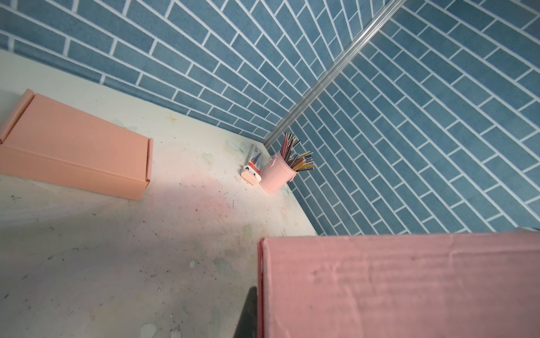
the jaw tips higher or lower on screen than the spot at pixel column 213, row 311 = higher
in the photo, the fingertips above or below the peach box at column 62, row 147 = below
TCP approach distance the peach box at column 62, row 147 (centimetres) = 18.0
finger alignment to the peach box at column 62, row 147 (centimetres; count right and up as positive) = -25.4, 2.0
